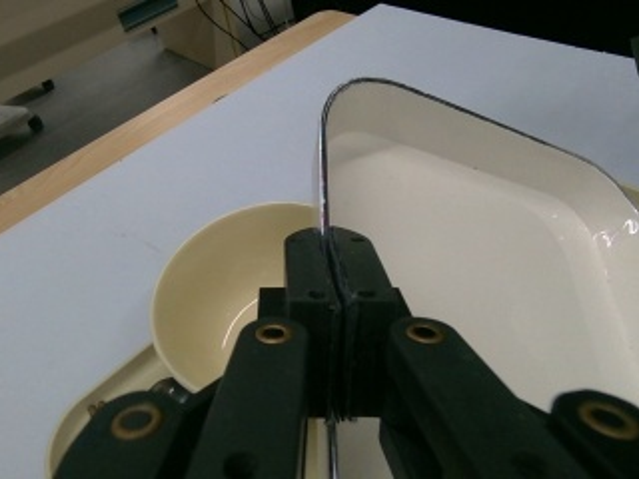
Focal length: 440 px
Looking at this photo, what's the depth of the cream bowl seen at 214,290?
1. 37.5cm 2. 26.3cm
2
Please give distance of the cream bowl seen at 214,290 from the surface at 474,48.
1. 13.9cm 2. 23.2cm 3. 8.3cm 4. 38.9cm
4
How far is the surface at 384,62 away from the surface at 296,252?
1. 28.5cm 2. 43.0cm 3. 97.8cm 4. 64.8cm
2
